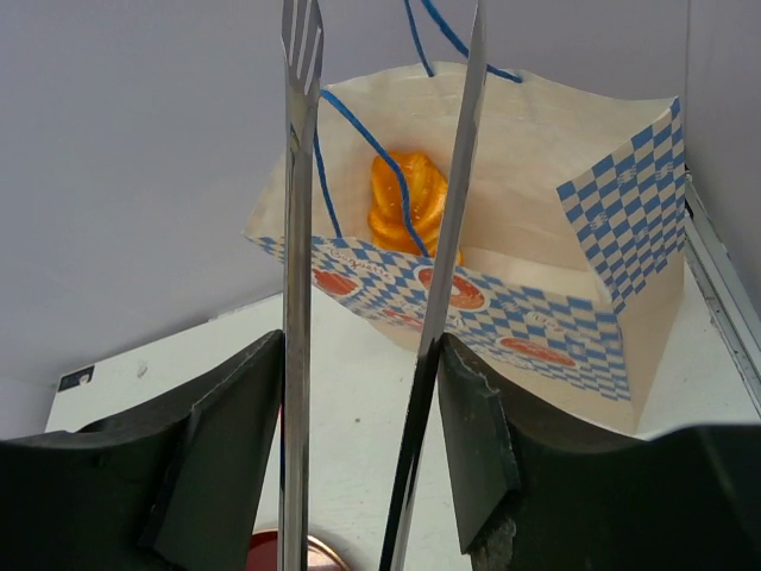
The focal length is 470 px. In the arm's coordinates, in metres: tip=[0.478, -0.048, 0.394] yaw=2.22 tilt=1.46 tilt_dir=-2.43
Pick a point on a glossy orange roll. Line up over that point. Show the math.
Glossy orange roll: at (426, 183)
Going straight down, the gripper lands at: (570, 496)
Error right in the picture ~ -0.050 m
Error up in the picture ~ 0.260 m
Picture right, in the arm's axes = (cos(yaw), sin(yaw)) = (cos(2.22), sin(2.22)) = (-0.605, 0.797)
Picture up, in the arm's axes = (-sin(yaw), cos(yaw)) = (-0.797, -0.605)
Move = error right * picture right + error up * picture up = -0.050 * (-0.605, 0.797) + 0.260 * (-0.797, -0.605) = (-0.177, -0.197) m
New position = tip + move = (0.478, -0.048) + (-0.177, -0.197) = (0.301, -0.245) m
Distance to move = sqrt((-0.177)**2 + (-0.197)**2) = 0.265 m
Already lined up (within 0.02 m)? 0.265 >= 0.02, so no
